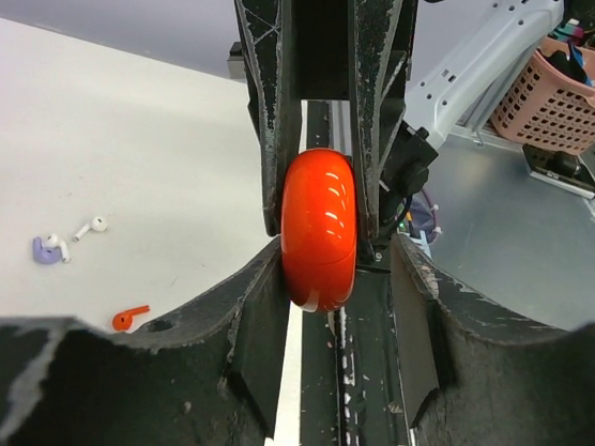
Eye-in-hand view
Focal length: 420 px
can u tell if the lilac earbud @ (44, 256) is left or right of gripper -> Left
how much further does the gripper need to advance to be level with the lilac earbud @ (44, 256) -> 0.110 meters
